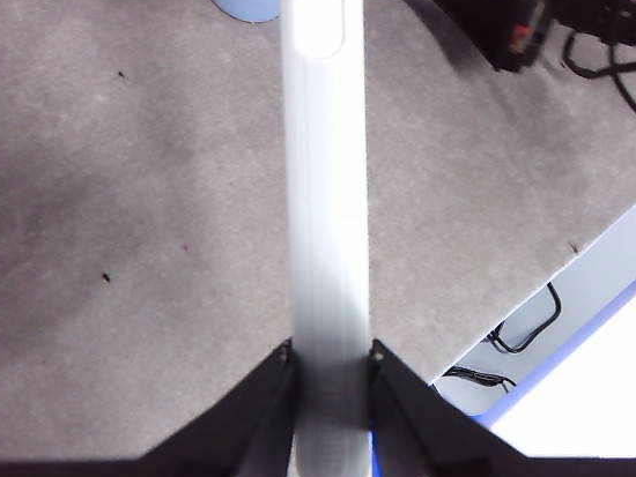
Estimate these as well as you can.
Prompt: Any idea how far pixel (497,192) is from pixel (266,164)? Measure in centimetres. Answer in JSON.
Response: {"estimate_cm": 17.2}

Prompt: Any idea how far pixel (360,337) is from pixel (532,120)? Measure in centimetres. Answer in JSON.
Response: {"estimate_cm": 35.4}

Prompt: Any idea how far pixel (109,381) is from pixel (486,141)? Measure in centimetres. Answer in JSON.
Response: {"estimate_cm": 29.9}

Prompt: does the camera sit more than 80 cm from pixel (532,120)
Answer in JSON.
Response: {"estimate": false}

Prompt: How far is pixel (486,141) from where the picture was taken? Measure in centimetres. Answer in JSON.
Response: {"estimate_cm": 39.0}

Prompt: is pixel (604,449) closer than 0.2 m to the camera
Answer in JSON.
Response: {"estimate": false}

